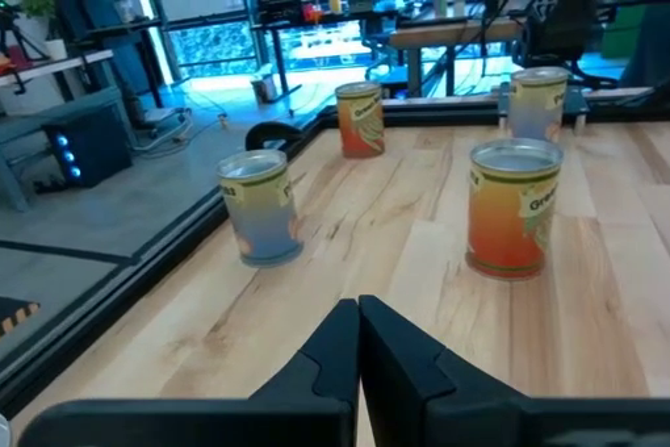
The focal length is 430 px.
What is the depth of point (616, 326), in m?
0.296
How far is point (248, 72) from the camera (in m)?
4.656
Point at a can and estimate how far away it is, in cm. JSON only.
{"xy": [514, 172], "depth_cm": 30.9}
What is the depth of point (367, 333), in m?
0.087
